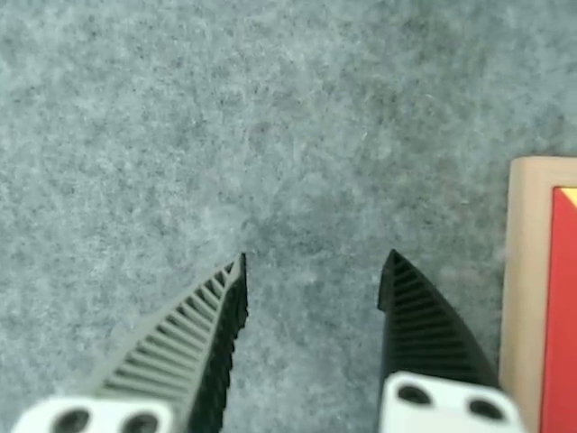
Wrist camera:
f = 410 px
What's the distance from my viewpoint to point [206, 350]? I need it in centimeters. 8.7 centimeters or so.
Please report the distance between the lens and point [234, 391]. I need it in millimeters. The camera is 141 millimeters from point [234, 391].
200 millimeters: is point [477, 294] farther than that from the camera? no
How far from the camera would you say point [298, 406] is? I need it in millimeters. Maybe 141 millimeters.
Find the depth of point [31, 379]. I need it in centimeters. Approximately 14.0 centimeters.
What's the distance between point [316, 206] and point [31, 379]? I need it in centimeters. Straight line: 11.5 centimeters.
